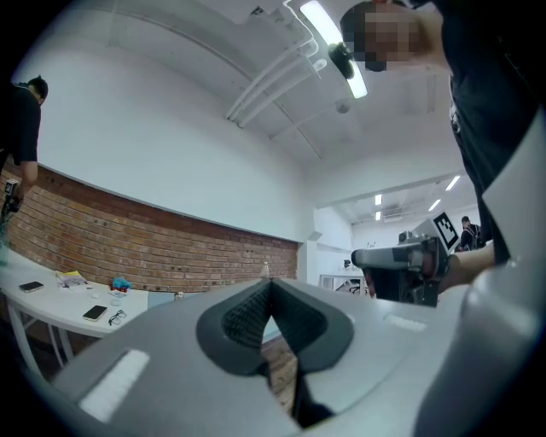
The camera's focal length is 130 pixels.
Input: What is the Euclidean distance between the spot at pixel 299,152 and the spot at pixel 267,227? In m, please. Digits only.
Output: 1.70
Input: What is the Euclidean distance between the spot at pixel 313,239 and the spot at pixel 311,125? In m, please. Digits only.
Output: 1.98
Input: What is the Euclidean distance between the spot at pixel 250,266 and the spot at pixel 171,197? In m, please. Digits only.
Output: 1.08
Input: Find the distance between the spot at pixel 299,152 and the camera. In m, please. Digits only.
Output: 2.33
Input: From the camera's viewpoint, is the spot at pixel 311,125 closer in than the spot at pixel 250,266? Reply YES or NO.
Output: NO
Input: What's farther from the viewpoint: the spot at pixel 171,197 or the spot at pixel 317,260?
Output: spot at pixel 317,260
